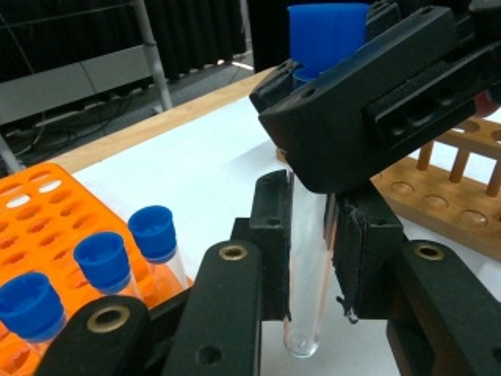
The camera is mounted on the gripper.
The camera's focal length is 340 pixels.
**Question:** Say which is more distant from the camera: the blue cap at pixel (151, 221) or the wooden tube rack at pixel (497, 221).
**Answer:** The wooden tube rack.

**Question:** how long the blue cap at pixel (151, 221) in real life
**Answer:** 2 cm.

